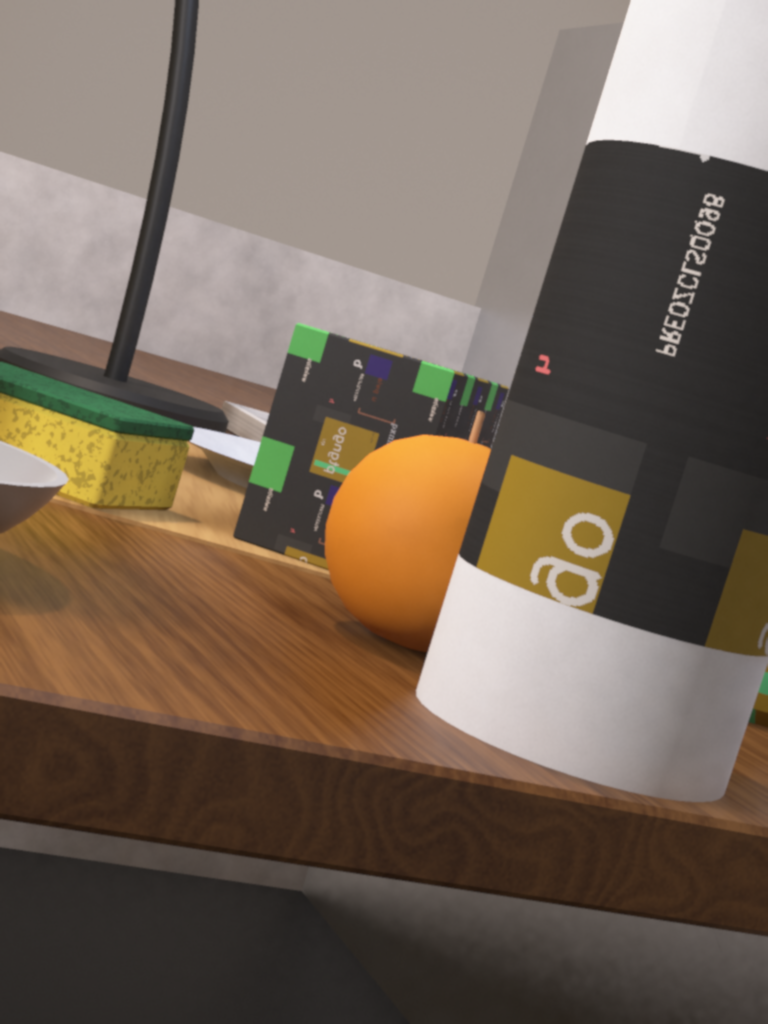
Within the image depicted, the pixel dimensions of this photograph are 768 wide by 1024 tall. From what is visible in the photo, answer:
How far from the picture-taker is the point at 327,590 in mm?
591

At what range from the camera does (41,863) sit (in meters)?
2.011

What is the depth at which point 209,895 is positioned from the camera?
6.810 feet

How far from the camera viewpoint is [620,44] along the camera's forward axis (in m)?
0.437

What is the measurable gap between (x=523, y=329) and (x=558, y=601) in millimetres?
1614

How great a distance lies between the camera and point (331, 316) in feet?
6.710

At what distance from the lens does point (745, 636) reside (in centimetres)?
42.3

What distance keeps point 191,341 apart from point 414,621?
1.522m

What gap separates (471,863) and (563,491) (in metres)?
0.095

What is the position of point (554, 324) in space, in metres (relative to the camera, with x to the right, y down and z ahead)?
(0.044, -0.048, 0.429)

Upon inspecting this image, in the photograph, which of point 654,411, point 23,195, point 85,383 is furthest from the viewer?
point 23,195

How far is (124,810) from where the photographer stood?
0.354 m

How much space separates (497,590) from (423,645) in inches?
3.42

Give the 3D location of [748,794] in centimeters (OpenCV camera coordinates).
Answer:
(10.0, 7.8, 45.9)

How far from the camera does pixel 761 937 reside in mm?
1392

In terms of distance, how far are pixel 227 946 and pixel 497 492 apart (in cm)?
159.2

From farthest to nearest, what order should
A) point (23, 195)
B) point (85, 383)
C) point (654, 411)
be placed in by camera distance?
point (23, 195), point (85, 383), point (654, 411)

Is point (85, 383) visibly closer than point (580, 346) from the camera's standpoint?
No

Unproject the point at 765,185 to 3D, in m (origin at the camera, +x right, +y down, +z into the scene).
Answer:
(0.092, -0.078, 0.401)

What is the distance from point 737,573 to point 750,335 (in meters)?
0.059

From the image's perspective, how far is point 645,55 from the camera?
16.54 inches

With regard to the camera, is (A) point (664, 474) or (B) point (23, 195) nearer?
(A) point (664, 474)
